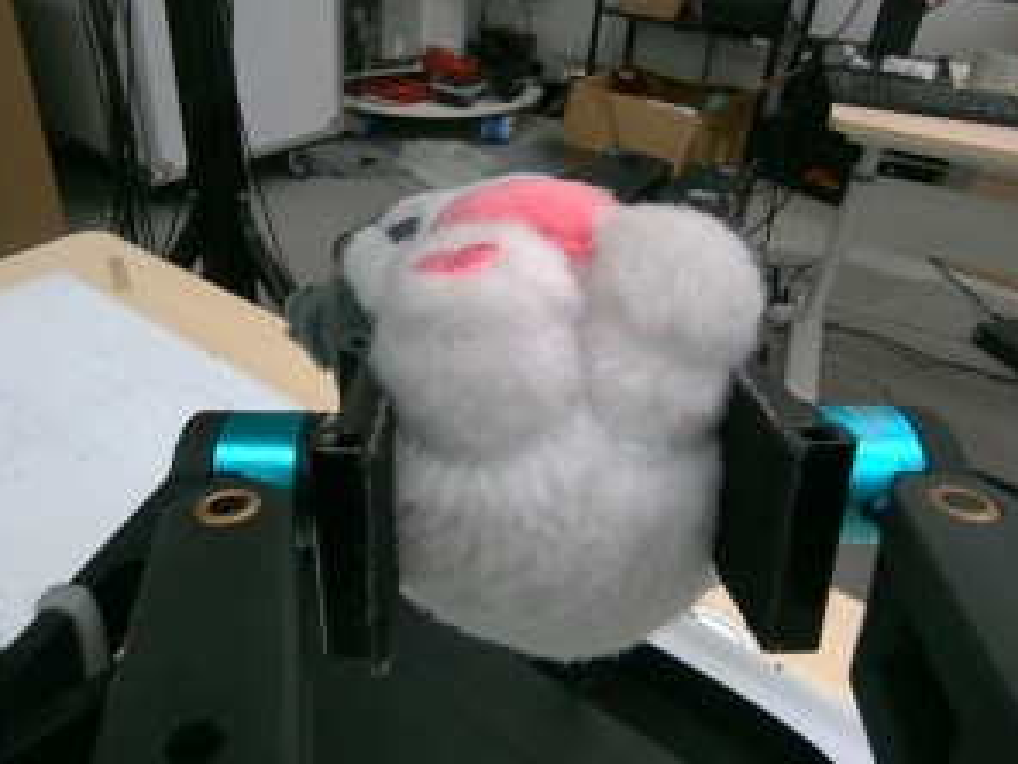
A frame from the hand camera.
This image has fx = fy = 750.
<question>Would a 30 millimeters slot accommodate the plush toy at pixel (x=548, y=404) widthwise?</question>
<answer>no</answer>
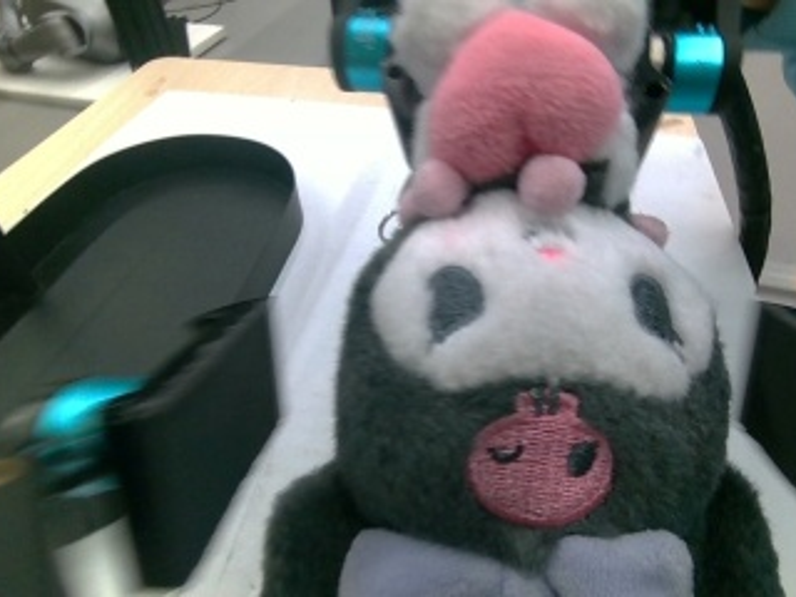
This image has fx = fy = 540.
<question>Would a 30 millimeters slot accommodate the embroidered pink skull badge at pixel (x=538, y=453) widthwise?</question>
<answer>yes</answer>
